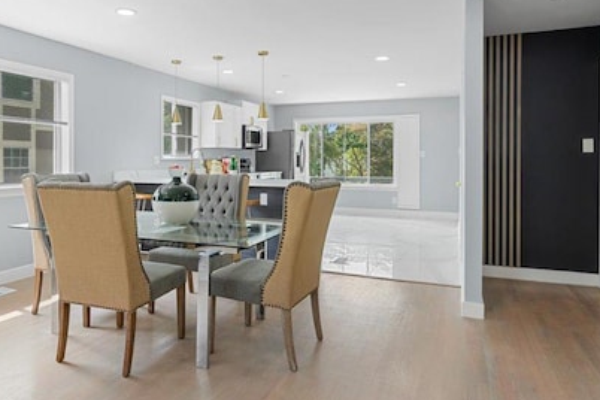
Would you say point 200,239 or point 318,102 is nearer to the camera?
point 200,239

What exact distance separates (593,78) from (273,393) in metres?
3.96

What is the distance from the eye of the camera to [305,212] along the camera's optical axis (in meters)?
2.42

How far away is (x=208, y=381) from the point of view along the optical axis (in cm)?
239

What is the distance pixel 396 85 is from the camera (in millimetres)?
7305

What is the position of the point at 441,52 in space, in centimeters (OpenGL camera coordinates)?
(158, 167, -503)

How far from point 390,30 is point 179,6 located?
195 centimetres

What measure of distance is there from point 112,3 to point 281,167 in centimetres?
583

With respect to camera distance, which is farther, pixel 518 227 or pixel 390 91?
pixel 390 91

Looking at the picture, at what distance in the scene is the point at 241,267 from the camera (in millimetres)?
2828

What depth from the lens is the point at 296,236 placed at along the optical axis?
2457 mm

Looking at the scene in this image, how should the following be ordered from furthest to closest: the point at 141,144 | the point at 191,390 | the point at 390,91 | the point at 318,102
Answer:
the point at 318,102 > the point at 390,91 > the point at 141,144 > the point at 191,390

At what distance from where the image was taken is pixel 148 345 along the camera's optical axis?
279 cm

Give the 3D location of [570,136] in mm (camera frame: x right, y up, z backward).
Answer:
(2494, 604, -4276)

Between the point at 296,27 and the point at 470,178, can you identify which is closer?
the point at 470,178

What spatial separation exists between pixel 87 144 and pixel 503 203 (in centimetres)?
438

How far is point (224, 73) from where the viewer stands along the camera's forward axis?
6161 mm

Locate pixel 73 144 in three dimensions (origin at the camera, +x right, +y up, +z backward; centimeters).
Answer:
(-240, 59, -454)

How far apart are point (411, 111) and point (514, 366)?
6824 mm

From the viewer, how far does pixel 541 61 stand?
14.1 feet

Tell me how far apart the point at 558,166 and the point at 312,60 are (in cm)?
284

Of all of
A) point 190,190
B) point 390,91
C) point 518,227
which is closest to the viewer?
point 190,190

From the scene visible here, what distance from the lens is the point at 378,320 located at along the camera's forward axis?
334cm
